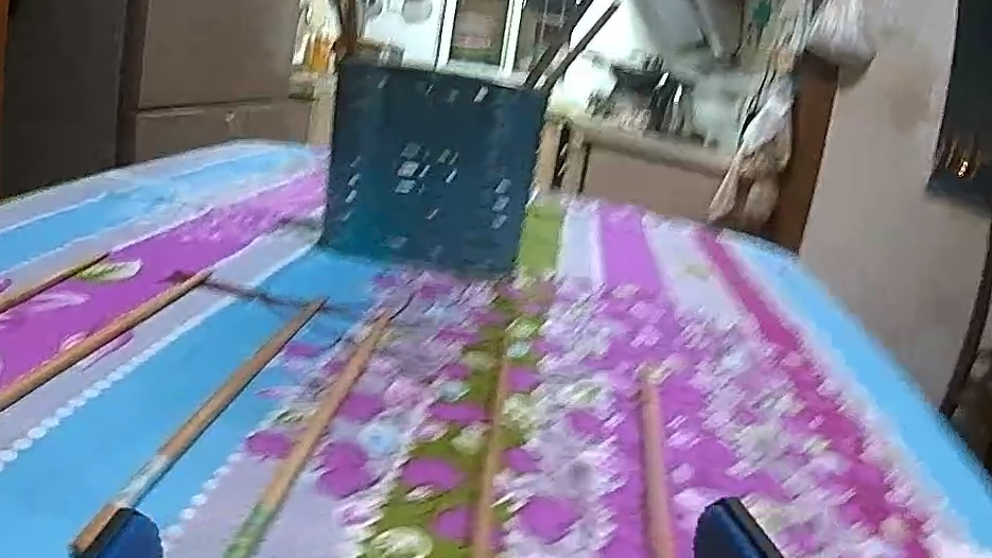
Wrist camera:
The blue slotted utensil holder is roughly 142 mm across.
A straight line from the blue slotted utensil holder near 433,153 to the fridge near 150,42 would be 760 mm long.
